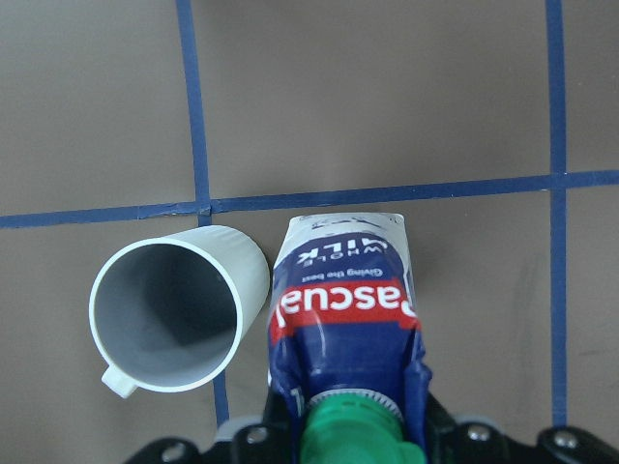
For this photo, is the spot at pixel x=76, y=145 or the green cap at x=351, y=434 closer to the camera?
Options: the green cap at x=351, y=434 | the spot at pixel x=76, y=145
the green cap at x=351, y=434
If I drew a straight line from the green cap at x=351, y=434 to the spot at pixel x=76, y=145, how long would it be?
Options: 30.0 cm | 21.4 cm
30.0 cm
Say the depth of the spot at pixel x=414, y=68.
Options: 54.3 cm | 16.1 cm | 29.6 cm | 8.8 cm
29.6 cm
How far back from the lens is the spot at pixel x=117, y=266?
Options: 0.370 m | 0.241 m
0.241 m
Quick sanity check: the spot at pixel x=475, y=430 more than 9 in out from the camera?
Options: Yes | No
No
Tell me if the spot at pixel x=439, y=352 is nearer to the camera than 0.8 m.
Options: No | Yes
Yes
